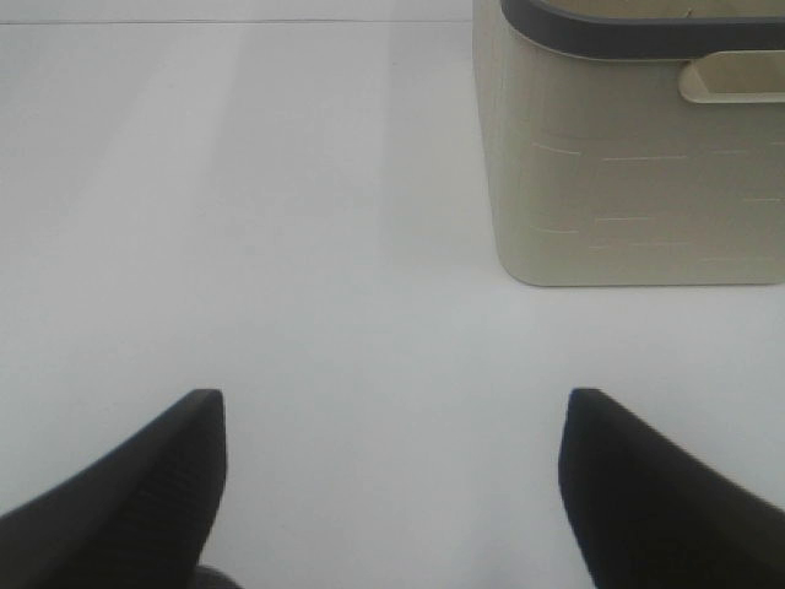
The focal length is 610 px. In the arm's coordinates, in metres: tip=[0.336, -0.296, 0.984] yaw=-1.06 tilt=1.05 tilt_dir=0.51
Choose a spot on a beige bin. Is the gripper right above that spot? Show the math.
Beige bin: at (612, 158)
Going straight down, the gripper lands: below the image
Gap right in the image ≈ 0.113 m
Gap up in the image ≈ 0.187 m
Image right, in the arm's axes = (cos(yaw), sin(yaw)) = (cos(-1.06), sin(-1.06)) = (0.489, -0.872)
Image up, in the arm's axes = (-sin(yaw), cos(yaw)) = (0.872, 0.489)
Move = gap right × image right + gap up × image up = 0.113 × (0.489, -0.872) + 0.187 × (0.872, 0.489) = (0.218, -0.007) m
Goal = tip + move = (0.336, -0.296) + (0.218, -0.007) = (0.554, -0.303) m
Length of the move = √(0.218² + (-0.007)²) = 0.218 m
Lined up (within 0.02 m)? 0.218 ≥ 0.02, so no
